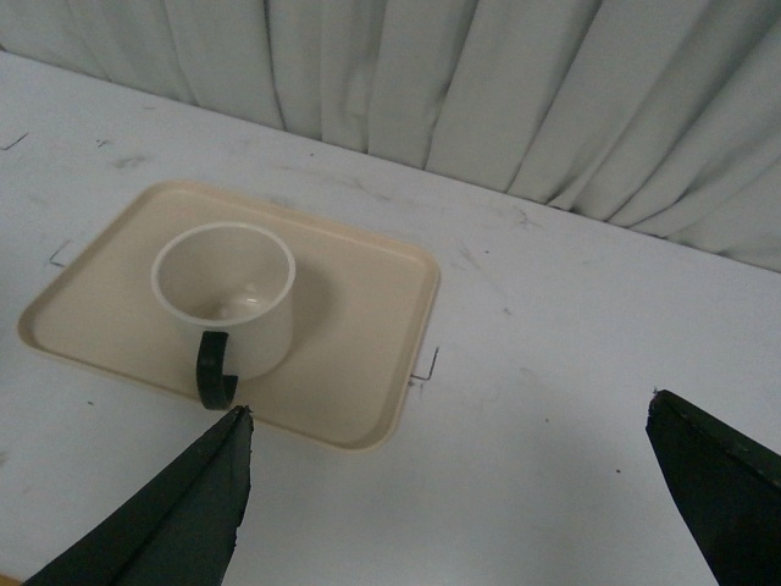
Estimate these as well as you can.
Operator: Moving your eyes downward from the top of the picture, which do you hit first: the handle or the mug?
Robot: The mug.
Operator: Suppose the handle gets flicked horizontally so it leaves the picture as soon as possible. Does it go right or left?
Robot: Left.
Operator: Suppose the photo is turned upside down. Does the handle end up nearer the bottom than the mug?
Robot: No.
